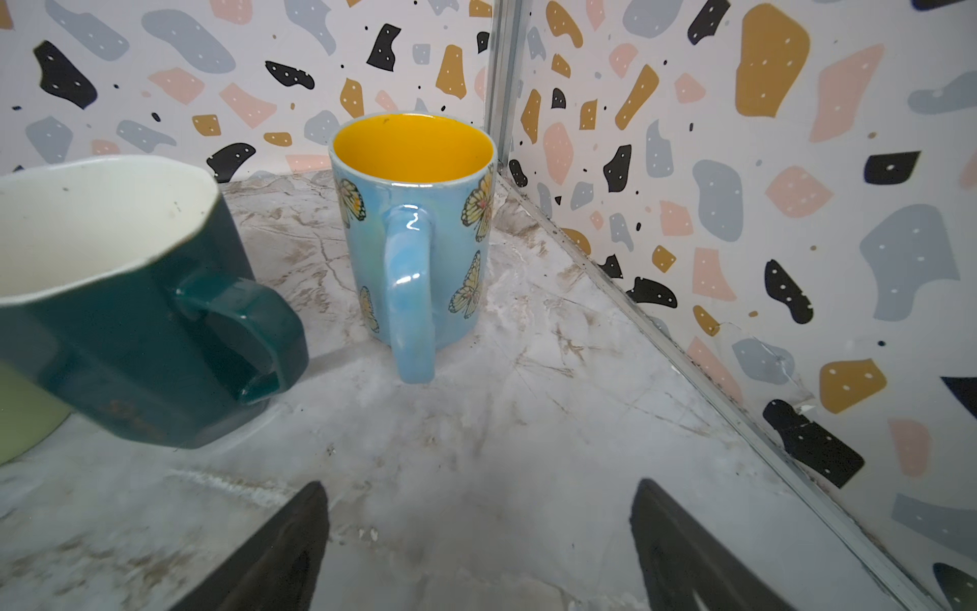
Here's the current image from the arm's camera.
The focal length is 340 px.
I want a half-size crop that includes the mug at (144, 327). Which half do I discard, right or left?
right

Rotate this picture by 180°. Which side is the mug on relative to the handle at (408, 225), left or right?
right

